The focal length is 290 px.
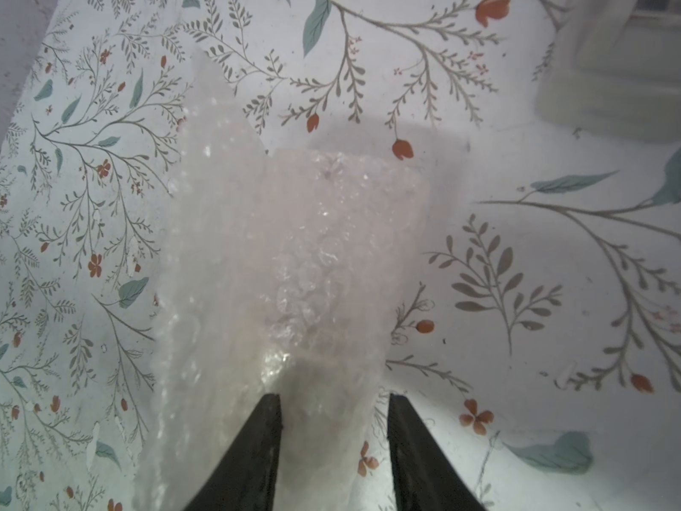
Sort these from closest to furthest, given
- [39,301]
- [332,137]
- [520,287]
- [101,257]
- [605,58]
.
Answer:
[605,58] → [520,287] → [332,137] → [101,257] → [39,301]

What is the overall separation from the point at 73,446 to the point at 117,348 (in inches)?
3.03

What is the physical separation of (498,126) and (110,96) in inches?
12.10

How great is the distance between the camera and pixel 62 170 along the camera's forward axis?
25.7 centimetres

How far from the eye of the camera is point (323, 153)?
15.6cm

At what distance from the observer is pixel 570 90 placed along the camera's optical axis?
107 mm

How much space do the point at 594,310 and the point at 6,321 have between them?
43.9 centimetres

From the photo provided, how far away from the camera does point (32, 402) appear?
0.760 ft

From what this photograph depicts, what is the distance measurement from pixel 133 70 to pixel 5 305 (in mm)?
240

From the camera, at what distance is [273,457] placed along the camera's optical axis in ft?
0.287

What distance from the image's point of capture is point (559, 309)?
0.117 m

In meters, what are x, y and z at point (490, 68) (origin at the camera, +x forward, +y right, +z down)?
(0.136, 0.071, -0.083)

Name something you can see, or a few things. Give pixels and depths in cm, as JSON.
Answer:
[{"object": "floral counter", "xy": [549, 264], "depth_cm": 12.0}]

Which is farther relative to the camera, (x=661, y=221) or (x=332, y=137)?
(x=332, y=137)

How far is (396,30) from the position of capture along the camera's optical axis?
155mm

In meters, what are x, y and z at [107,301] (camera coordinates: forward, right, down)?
(0.214, -0.178, 0.032)

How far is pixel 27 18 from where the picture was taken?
1.087 ft

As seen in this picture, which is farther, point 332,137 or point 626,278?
point 332,137
